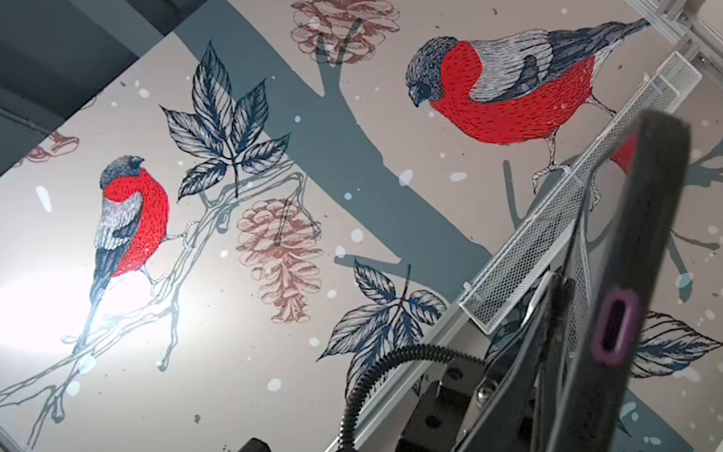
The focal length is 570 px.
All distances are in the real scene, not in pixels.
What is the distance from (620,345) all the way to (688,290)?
2.604 feet

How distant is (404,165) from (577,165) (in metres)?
0.25

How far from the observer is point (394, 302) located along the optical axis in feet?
2.69

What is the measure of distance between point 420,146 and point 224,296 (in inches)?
12.87

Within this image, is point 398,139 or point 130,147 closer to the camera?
point 398,139

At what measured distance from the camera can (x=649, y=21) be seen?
31.70 inches

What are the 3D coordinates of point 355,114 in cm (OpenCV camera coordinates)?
(-0.2, -15.6, 86.9)

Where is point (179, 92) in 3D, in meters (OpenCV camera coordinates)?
(-0.245, -0.183, 0.912)

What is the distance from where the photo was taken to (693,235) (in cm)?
75.6

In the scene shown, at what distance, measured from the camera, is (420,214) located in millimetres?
832

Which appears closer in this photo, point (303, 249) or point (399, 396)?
point (399, 396)

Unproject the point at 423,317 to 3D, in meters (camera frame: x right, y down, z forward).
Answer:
(0.091, 0.119, 0.810)

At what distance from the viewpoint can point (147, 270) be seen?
87.9 cm

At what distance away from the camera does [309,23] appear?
0.90 meters

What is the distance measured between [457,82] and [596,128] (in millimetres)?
224

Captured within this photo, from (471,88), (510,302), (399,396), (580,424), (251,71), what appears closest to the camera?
(580,424)

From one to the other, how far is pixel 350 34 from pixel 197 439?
21.99 inches

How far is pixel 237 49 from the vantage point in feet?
2.99

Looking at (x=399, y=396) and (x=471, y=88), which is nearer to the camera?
(x=399, y=396)

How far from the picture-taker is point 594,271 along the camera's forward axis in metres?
0.09

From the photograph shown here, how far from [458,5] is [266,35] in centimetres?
29.2

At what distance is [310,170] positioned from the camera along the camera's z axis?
34.14 inches

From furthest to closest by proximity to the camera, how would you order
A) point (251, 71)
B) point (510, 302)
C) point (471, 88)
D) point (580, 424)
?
point (251, 71), point (471, 88), point (510, 302), point (580, 424)
